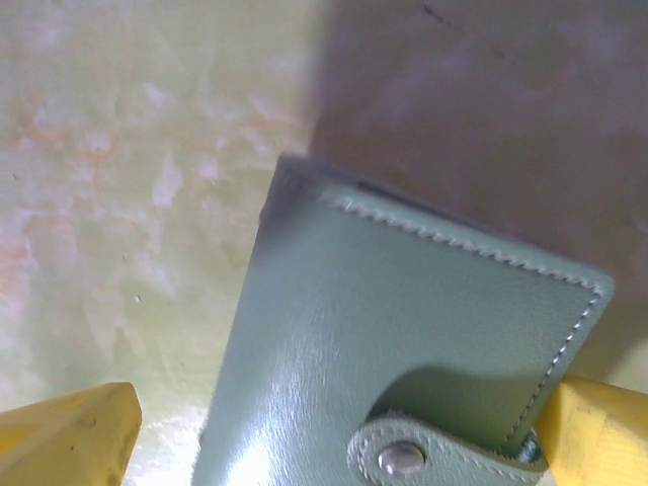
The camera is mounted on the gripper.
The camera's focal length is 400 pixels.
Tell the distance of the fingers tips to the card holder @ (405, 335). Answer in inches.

About 1.2 inches straight-line.

